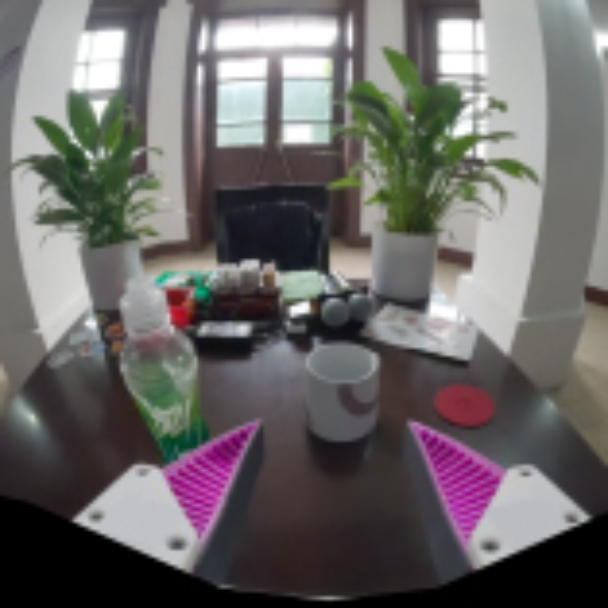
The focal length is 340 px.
Point to a dark tabletop, then give the depth in centimetres.
=> [323, 528], 28.2 cm
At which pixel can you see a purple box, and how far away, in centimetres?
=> This image doesn't seem to have a purple box in it.
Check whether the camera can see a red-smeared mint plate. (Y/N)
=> N
Is it more than 50 cm from the camera to pixel [571, 67]? (Y/N)
=> Y
